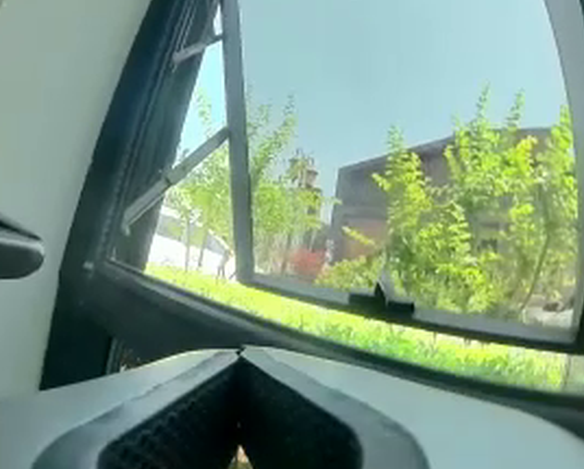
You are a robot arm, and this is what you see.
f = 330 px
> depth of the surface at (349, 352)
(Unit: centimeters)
Its depth is about 25cm.
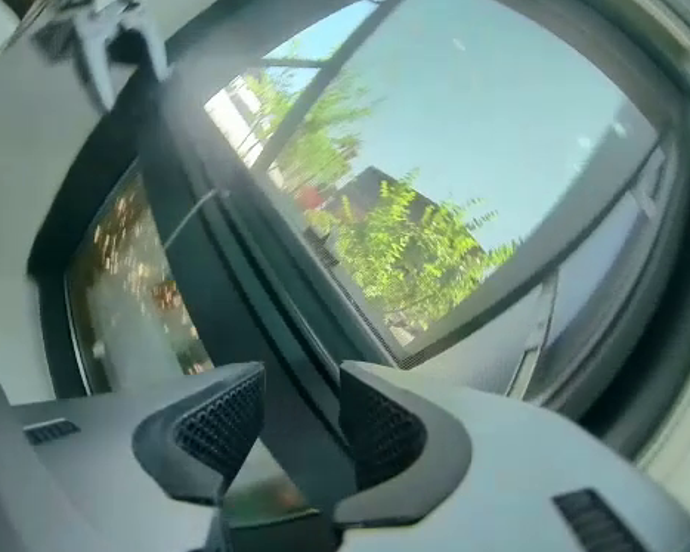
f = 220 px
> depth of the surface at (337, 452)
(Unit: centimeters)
Its depth is about 15cm.
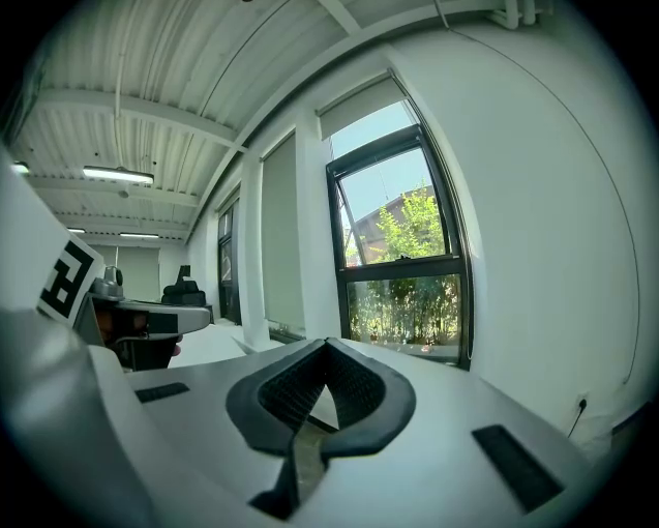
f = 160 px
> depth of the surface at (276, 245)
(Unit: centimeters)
Its depth is about 133cm.
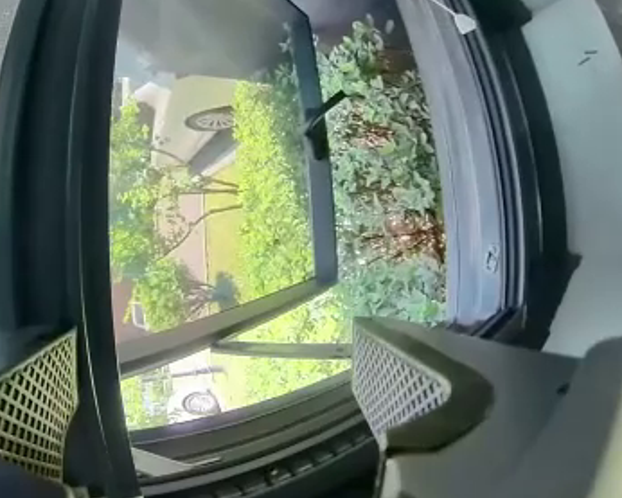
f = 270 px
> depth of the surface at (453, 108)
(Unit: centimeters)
Its depth is about 38cm.
